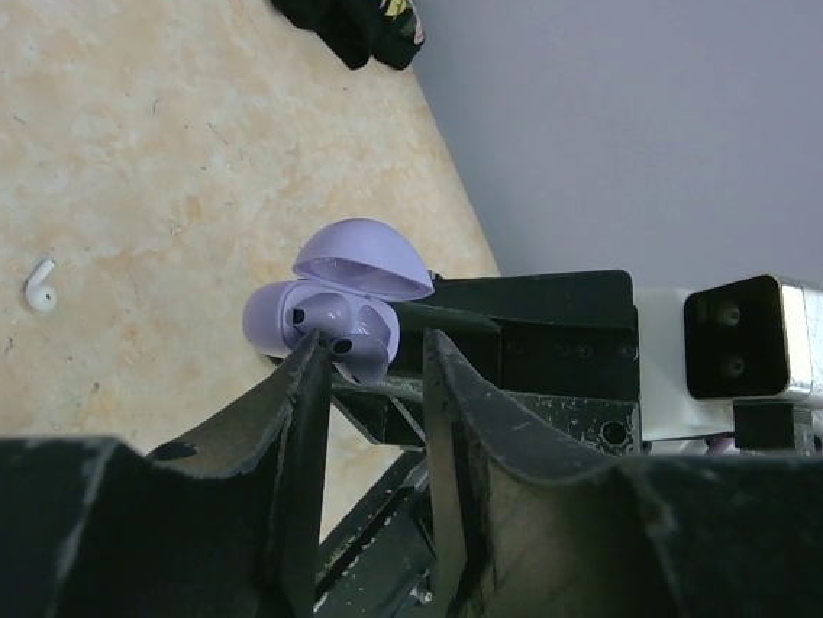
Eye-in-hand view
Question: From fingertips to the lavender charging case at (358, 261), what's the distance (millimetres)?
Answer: Something like 22 mm.

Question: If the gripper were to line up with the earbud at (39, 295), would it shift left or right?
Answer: Left.

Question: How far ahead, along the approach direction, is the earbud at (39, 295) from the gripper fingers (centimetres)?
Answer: Approximately 11.6 cm.

